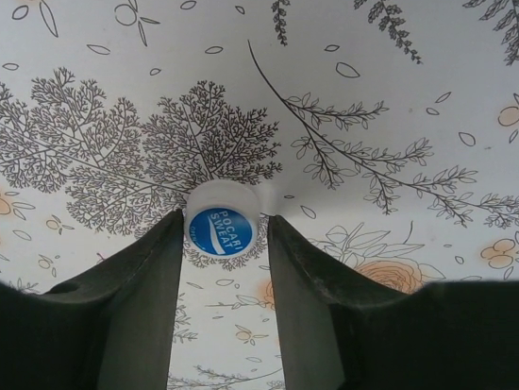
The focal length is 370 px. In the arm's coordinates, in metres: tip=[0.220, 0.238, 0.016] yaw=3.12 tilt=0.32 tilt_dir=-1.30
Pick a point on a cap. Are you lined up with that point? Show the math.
Cap: pixel (220, 229)
Going straight down, the gripper lands at: (224, 220)
Gap right in the picture ≈ 0.000 m
Gap up in the picture ≈ 0.007 m (as if seen from straight overhead; perspective puts the point's pixel below the landing spot)
Picture right, in the arm's axes = (cos(yaw), sin(yaw)) = (cos(3.12), sin(3.12)) = (-1.000, 0.022)
Picture up, in the arm's axes = (-sin(yaw), cos(yaw)) = (-0.022, -1.000)
Move = gap right · picture right + gap up · picture up = 0.000 · (-1.000, 0.022) + 0.007 · (-0.022, -1.000) = (0.000, -0.007) m
New position = tip + move = (0.220, 0.238) + (0.000, -0.007) = (0.220, 0.231) m
Distance to move = √(0.000² + (-0.007)²) = 0.007 m
Lined up (within 0.02 m)? 0.007 < 0.02, so yes
